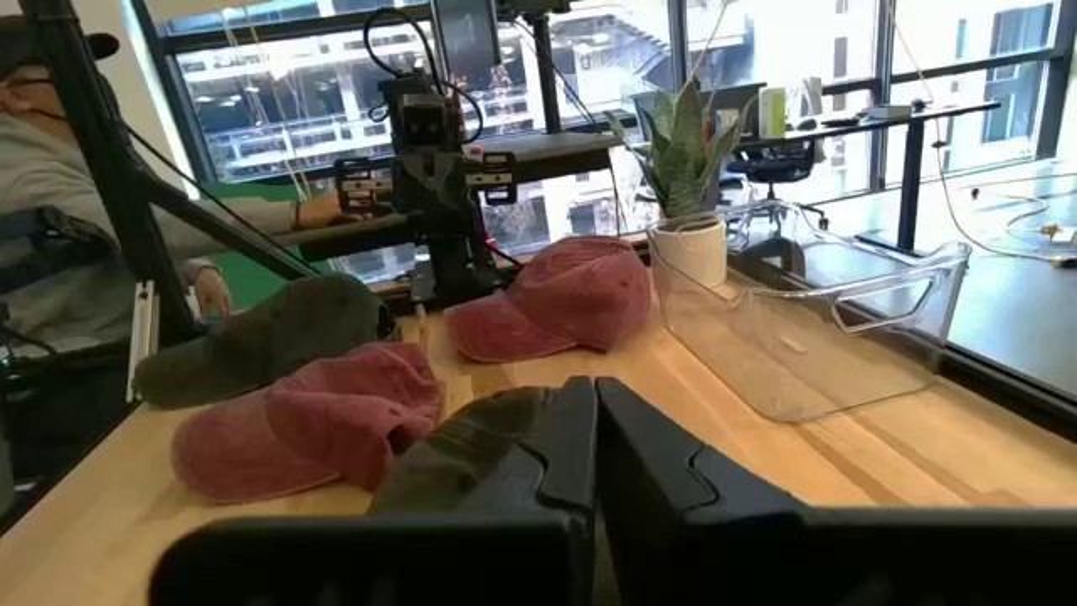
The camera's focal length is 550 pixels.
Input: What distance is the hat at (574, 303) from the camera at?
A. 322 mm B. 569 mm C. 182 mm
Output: B
